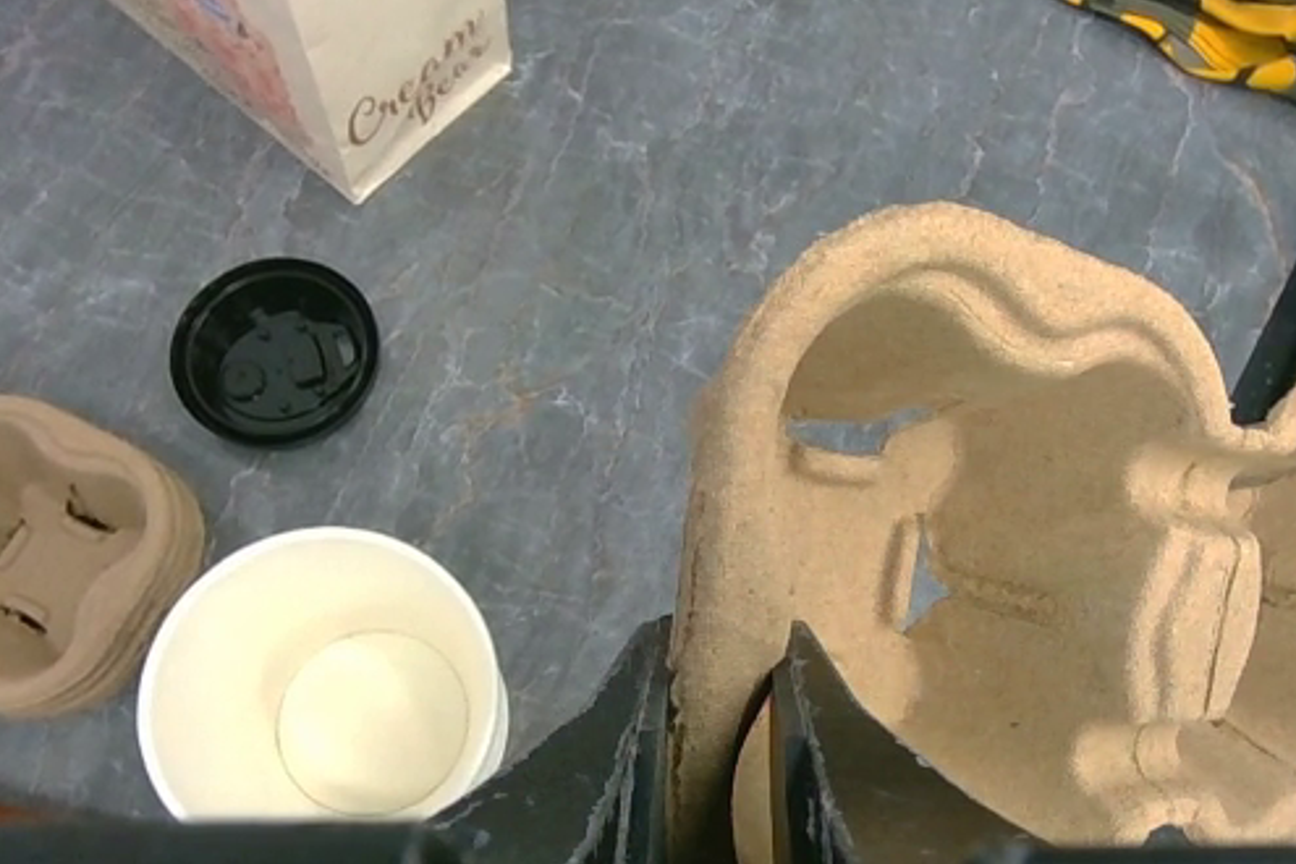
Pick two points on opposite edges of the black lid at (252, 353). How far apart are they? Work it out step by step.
Actual size: about 8.8 cm
Edges: (171, 353), (375, 353)
Size in the image = 375 - 171 = 204 px
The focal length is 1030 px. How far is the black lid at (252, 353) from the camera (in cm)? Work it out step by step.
Depth = focal length * actual size / size in the image = 1030 * 8.8 / 204 = 44.4 cm
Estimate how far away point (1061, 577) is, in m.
0.175
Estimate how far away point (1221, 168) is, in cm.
57.6
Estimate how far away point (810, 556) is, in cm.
17.5
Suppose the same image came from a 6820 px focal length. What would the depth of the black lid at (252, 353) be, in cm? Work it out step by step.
Depth = focal length * actual size / size in the image = 6820 * 8.8 / 204 = 294.2 cm
